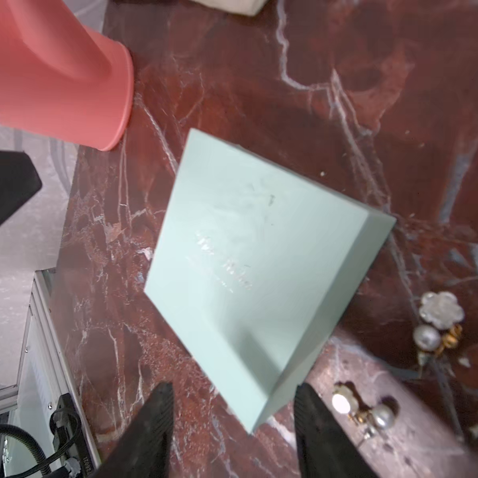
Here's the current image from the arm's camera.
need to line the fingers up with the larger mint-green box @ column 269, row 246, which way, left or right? right
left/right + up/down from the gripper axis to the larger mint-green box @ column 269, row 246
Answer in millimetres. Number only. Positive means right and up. 14, 41
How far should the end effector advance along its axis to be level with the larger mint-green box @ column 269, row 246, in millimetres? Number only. 27
